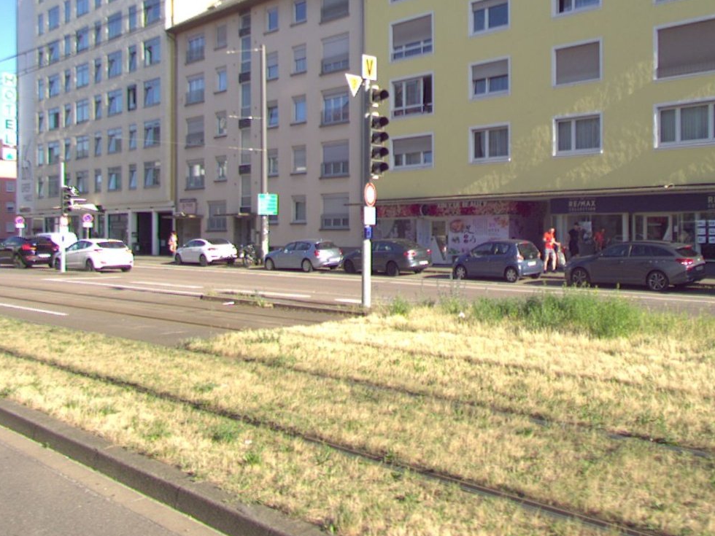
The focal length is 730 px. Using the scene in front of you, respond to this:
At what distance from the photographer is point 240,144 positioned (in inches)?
1790

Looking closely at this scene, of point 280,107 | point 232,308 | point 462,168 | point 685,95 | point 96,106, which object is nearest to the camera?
point 232,308

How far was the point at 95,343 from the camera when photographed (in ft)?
34.5

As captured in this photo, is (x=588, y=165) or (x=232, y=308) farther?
(x=588, y=165)

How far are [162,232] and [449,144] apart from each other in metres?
31.6

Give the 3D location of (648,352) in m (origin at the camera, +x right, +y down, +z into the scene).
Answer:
(3.54, 1.01, 8.58)

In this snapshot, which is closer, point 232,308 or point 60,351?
point 60,351

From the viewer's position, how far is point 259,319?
45.4ft

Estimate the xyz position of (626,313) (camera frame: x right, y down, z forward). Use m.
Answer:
(3.34, 0.55, 8.77)

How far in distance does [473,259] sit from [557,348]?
697 inches

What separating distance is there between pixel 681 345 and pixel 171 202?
150 feet

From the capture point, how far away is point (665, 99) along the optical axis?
2514 cm

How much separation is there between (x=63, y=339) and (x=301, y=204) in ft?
99.9

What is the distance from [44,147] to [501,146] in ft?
160

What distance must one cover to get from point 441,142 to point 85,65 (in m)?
38.4

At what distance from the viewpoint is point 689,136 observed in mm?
24936

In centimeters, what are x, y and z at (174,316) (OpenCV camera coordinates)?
(-345, 87, 1443)

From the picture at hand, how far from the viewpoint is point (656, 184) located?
25.5 metres

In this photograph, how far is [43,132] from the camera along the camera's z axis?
218 ft

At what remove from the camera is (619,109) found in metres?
26.5

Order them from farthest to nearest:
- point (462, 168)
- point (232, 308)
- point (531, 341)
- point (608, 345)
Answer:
point (462, 168) → point (232, 308) → point (531, 341) → point (608, 345)

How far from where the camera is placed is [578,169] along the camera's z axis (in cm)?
2794
